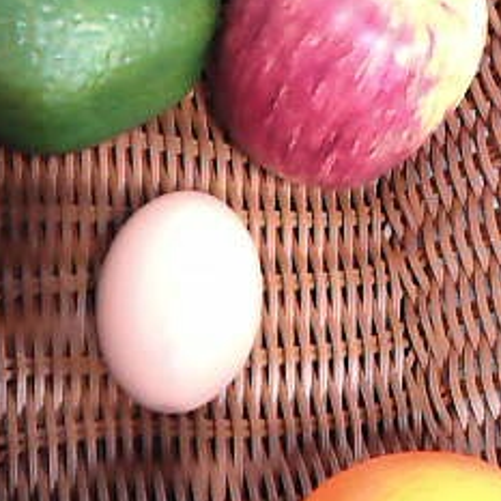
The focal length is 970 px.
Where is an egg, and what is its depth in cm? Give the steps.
Position in the image: (177, 310)
Edges: (179, 192), (179, 411)
Apparent size = 411 - 192 = 219 px
Actual size ≈ 5.7 cm
Depth = focal length · actual size / apparent size = 970 · 5.7 / 219 = 25.2 cm
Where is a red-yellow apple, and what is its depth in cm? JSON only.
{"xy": [353, 31], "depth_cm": 24.6}
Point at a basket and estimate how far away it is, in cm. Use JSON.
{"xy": [444, 302], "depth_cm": 29.4}
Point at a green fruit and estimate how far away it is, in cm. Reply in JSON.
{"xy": [82, 33], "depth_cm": 24.4}
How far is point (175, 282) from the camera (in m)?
0.24
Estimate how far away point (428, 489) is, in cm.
22.5
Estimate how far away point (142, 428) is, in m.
0.27
